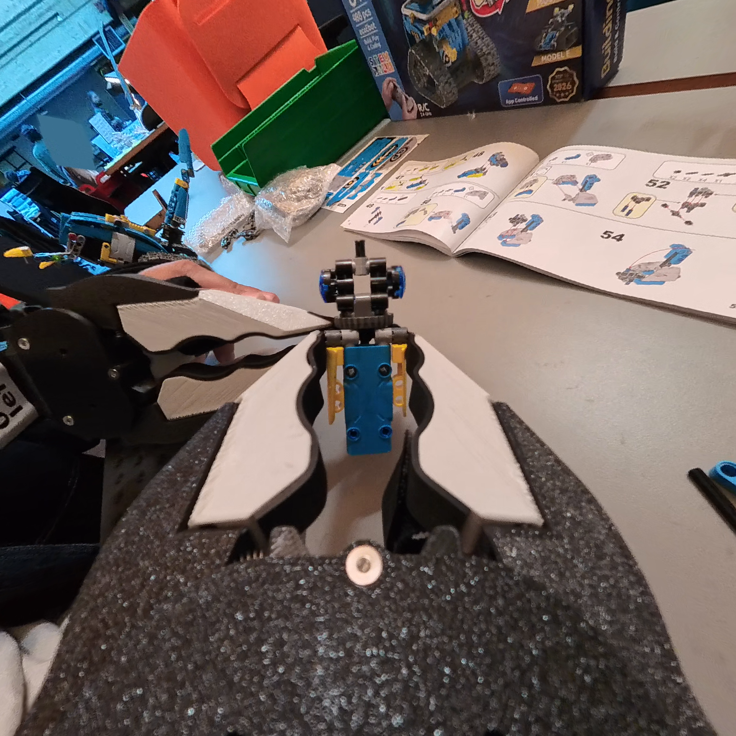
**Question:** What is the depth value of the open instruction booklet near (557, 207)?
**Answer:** The camera is 9.2 inches from the open instruction booklet near (557, 207).

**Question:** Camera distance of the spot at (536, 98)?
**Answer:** 13.3 inches or so.

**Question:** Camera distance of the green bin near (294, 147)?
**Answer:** Around 19.2 inches.

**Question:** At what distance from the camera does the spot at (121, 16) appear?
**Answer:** Its depth is about 164.4 inches.

